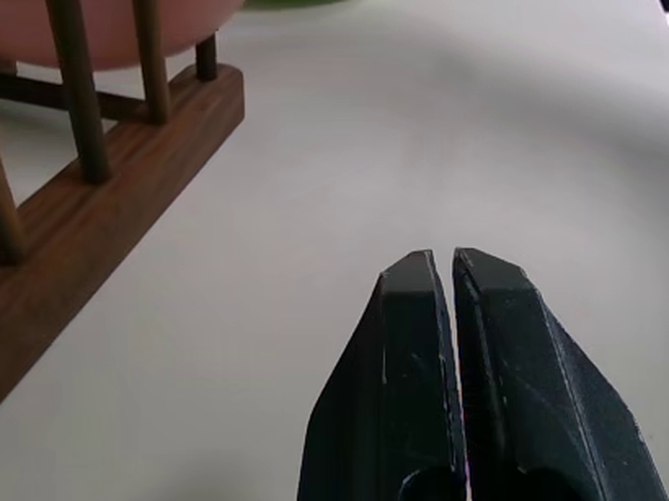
1. I need to know if the point at (85, 250) is closer than 8.3 cm to the camera.
[a] Yes [b] No
b
2. I need to know if the point at (85, 377) is closer than 30 cm to the camera.
[a] Yes [b] No
a
3. I need to know if the point at (101, 230) is closer than 12 cm to the camera.
[a] No [b] Yes
a
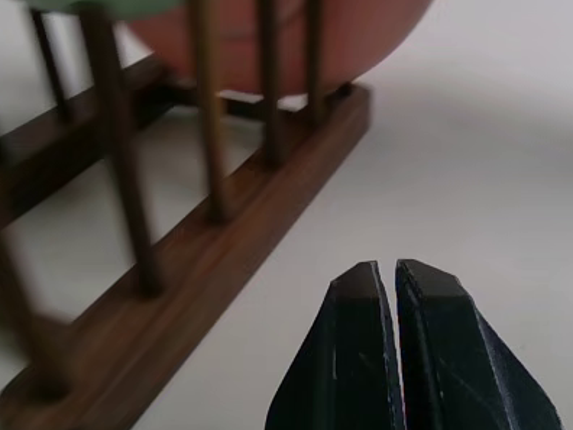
4. I need to know if the point at (222, 375) is closer than 10 cm to the camera.
[a] No [b] Yes
a
5. I need to know if the point at (31, 125) is closer than 10 cm to the camera.
[a] No [b] Yes
a
6. I need to know if the point at (330, 348) is closer than 20 cm to the camera.
[a] Yes [b] No
a
